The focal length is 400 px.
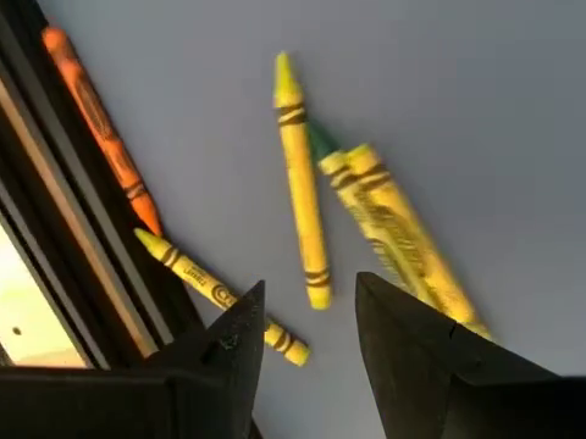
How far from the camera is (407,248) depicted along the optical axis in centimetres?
13.7

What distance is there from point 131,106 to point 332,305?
12.0 centimetres

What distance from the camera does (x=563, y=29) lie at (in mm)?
110

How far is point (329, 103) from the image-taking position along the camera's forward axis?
0.137 metres

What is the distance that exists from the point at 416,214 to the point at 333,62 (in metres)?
0.059

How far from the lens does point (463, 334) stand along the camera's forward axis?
7.0 cm

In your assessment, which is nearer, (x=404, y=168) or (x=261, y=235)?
(x=404, y=168)

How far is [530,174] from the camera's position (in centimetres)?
12.5

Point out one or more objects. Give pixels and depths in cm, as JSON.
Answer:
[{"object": "orange crayon", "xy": [97, 122], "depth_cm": 16.4}]

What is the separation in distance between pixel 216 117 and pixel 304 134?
3.8 centimetres

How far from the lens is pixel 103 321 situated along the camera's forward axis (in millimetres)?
206

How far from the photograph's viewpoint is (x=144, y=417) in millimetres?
34

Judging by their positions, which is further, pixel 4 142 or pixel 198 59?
pixel 4 142

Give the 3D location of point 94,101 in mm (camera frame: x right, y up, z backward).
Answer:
(-85, 51, -164)

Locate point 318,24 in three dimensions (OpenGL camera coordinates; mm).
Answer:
(8, 63, -129)

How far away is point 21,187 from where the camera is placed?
0.190 metres

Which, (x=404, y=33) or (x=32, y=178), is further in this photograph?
(x=32, y=178)

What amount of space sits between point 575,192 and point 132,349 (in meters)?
0.203
